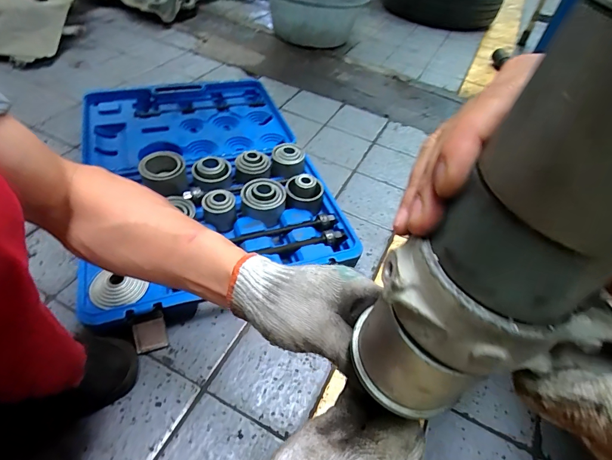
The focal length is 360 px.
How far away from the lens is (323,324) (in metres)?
0.263

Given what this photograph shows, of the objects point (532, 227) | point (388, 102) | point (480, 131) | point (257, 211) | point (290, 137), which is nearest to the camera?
point (532, 227)

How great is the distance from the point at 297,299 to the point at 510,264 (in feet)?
0.564

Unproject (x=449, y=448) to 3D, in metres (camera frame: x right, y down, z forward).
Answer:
(0.200, 0.305, 0.501)

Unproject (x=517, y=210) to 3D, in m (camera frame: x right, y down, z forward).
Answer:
(0.068, -0.006, 0.116)

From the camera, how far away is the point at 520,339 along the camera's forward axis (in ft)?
0.454

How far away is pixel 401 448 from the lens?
0.234 m

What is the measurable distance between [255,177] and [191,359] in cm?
38.1

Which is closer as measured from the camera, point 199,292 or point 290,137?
point 199,292

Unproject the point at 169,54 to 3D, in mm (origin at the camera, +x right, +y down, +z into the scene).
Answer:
(-489, -628, 1288)

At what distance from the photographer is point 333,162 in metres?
0.936

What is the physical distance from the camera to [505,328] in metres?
0.138

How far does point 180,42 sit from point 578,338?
60.46 inches

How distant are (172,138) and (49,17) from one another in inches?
32.97

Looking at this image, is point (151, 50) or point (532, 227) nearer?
point (532, 227)

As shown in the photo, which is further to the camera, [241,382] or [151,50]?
[151,50]

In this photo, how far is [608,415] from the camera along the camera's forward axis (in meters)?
0.145

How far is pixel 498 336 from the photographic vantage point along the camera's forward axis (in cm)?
13.9

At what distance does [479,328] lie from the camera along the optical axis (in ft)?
0.464

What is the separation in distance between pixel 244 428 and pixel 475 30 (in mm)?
2024

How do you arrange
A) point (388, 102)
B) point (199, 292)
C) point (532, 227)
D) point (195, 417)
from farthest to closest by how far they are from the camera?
point (388, 102) → point (195, 417) → point (199, 292) → point (532, 227)

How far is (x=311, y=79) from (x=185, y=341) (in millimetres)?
952

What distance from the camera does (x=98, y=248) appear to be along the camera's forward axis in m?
0.352
